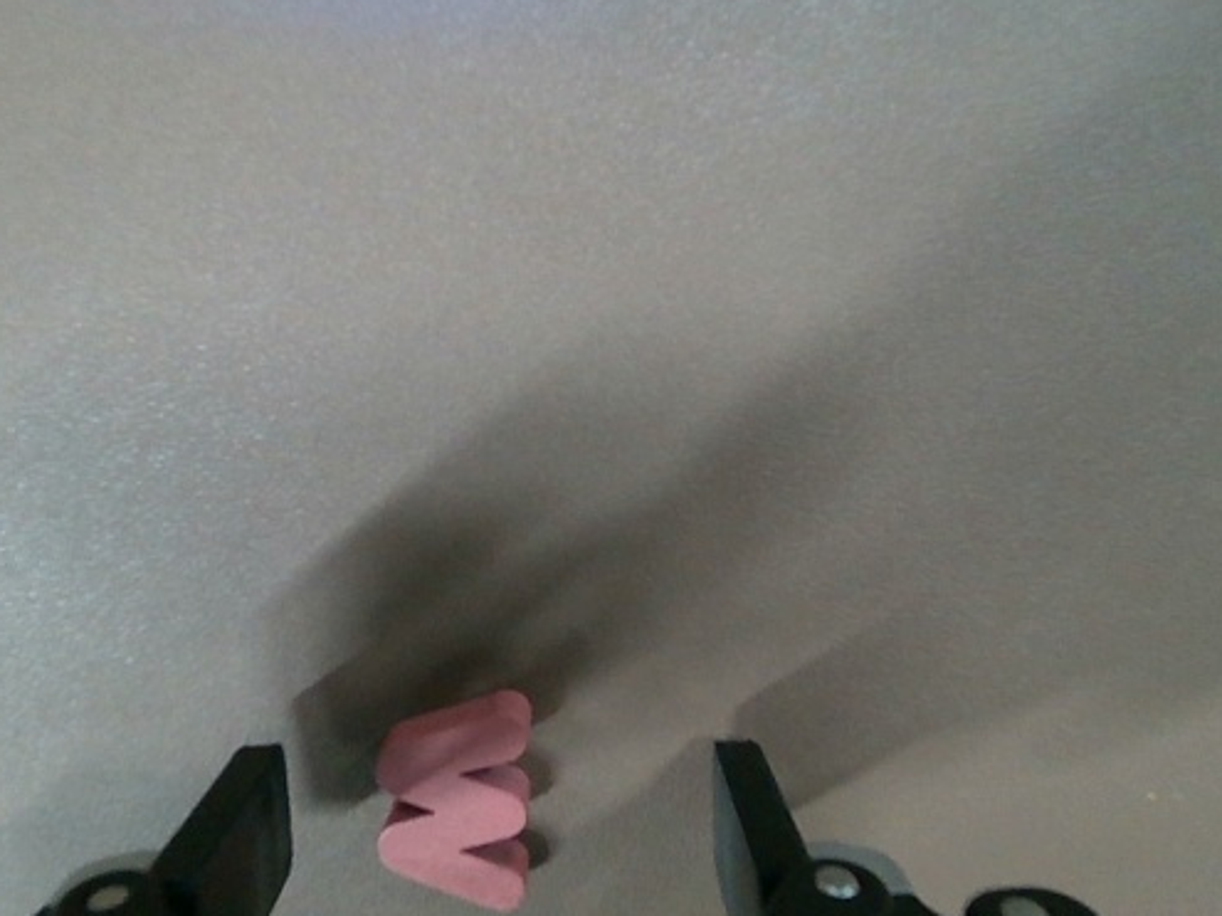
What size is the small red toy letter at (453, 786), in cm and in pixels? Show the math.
Physical size ~ 3.2 cm
Edges: (453, 707), (453, 895)
Apparent size = 895 - 707 = 188 px
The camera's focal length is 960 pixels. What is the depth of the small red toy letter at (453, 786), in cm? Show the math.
Depth = focal length * physical size / apparent size = 960 * 3.2 / 188 = 16.3 cm
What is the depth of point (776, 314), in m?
0.14
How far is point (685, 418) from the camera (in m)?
0.14
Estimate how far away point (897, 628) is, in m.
0.15
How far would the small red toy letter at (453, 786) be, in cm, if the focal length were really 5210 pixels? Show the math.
Depth = focal length * physical size / apparent size = 5210 * 3.2 / 188 = 88.7 cm
